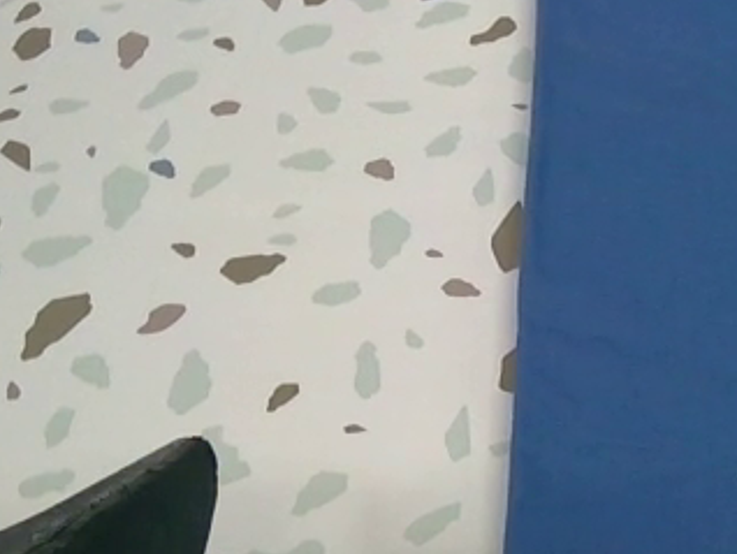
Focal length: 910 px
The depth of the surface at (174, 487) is 13.7cm.
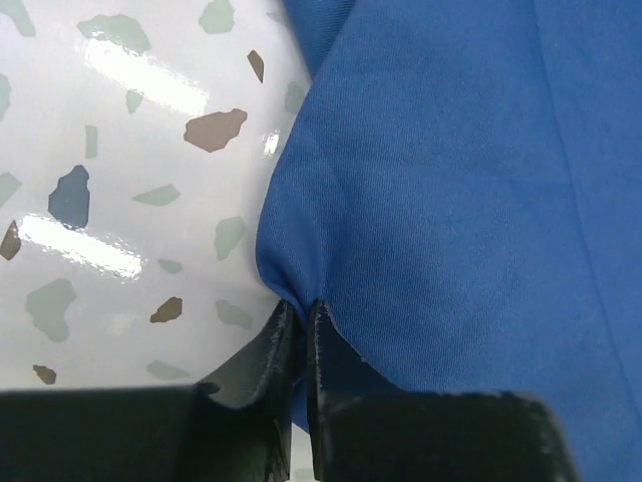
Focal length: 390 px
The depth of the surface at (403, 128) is 14.4cm.
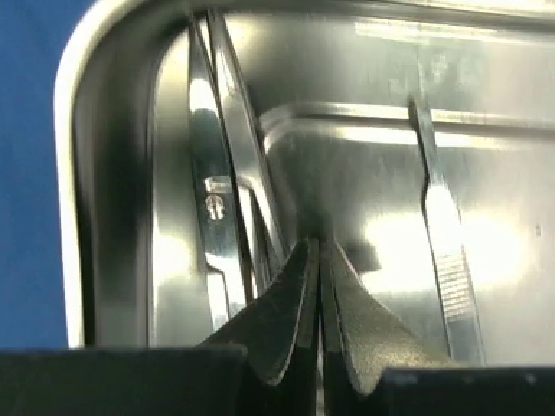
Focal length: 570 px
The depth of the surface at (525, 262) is 16.4cm.
